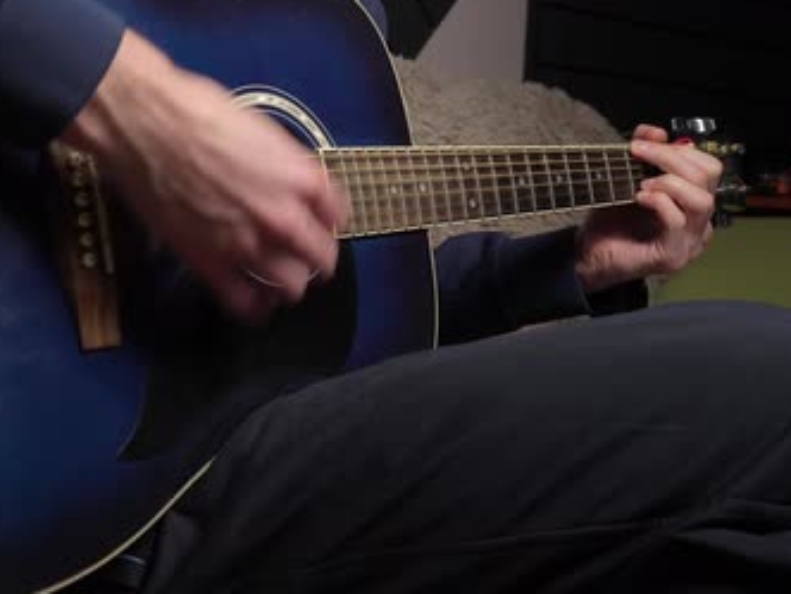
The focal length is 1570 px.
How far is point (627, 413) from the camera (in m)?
1.260
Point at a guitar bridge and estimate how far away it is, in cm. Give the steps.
Location: (86, 249)
Endpoints: (67, 149), (101, 349)
Apparent size = √((101 - 67)² + (349 - 149)²) = 203 px
Actual size ≈ 16.1 cm
Depth = focal length · actual size / apparent size = 1570 · 16.1 / 203 = 124.5 cm
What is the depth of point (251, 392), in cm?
139.2
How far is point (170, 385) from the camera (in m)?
1.304
